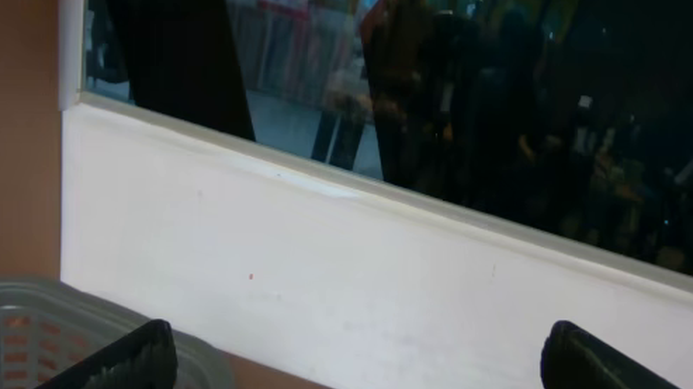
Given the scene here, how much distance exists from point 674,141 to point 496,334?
0.374 metres

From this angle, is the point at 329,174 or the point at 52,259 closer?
the point at 329,174

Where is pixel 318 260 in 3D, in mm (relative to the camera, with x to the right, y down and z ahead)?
(-44, 104, 723)

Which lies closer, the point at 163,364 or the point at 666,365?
the point at 163,364

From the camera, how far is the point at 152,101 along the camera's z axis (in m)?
0.718

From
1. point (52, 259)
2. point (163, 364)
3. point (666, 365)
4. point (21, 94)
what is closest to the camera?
point (163, 364)

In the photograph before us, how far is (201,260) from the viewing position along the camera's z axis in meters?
0.761

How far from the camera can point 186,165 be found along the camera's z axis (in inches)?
27.71

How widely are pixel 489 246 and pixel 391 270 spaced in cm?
15.2

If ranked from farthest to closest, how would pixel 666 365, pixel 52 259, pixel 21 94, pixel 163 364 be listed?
pixel 52 259 > pixel 666 365 > pixel 21 94 > pixel 163 364

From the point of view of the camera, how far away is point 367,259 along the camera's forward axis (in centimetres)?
70.6

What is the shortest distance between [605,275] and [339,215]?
0.393m

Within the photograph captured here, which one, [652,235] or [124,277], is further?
[124,277]

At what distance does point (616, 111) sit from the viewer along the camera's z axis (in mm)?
605

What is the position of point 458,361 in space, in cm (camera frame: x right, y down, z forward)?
(18.2, 27.0, 73.7)

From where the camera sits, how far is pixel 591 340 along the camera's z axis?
0.080 metres

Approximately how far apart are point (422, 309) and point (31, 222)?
0.620 m

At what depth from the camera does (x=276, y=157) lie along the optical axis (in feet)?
2.288

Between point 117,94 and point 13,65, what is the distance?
149 mm

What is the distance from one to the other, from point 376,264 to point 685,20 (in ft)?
1.716

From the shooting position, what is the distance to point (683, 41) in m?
0.561

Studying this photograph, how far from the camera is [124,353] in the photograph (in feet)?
0.257

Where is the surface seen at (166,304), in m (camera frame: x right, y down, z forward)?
(-0.314, 0.192, 0.806)
